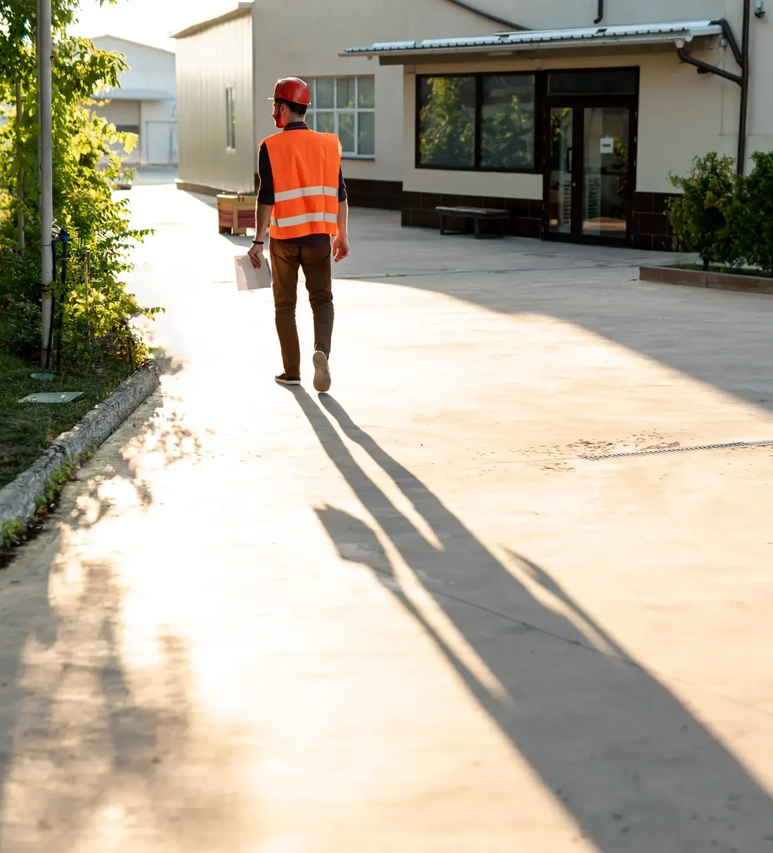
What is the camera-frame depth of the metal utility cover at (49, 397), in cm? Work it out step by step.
Opposite edges: (20, 399), (77, 397)
Real span across the view ~ 31.7 cm
Apparent span = sqrt((77 - 20)**2 + (399 - 397)**2) = 57 px
Focal length ~ 1430 px
Depth = focal length * real span / apparent span = 1430 * 31.7 / 57 = 795.3 cm
